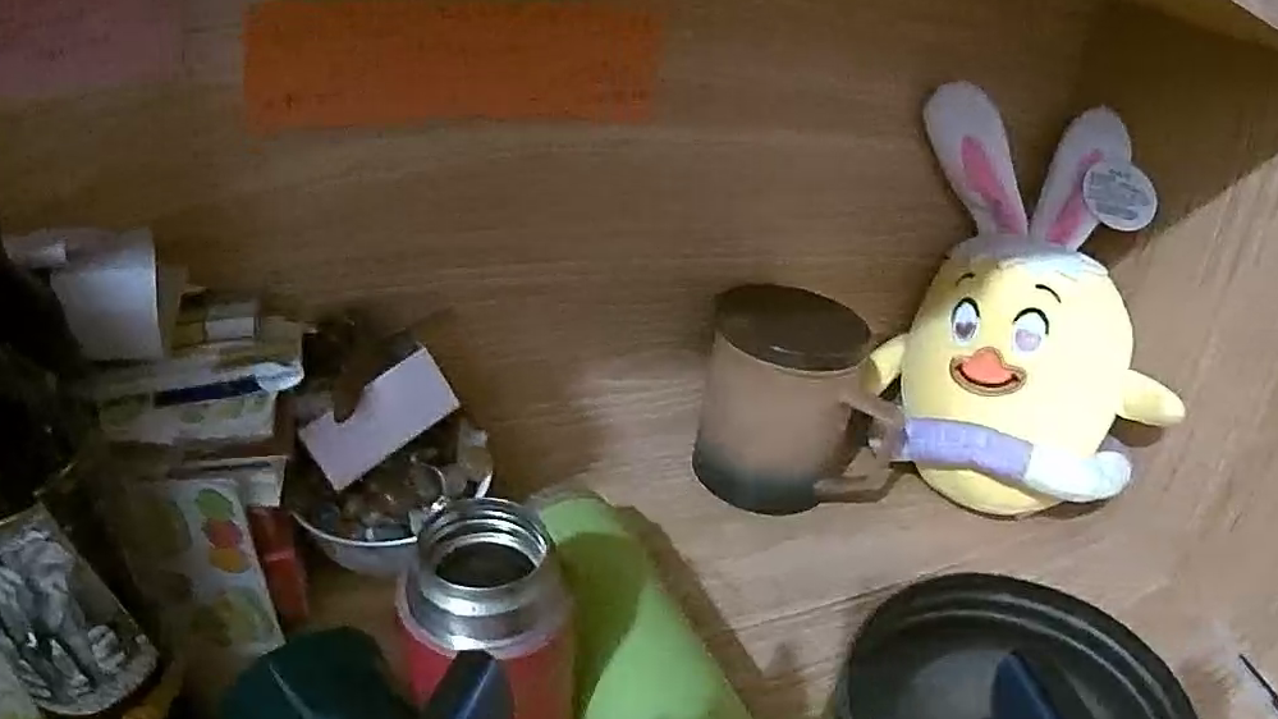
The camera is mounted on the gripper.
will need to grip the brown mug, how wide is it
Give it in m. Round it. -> 0.11m.
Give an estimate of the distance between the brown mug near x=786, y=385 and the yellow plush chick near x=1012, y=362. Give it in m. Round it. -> 0.14m.
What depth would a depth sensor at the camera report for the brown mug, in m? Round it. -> 0.42m.
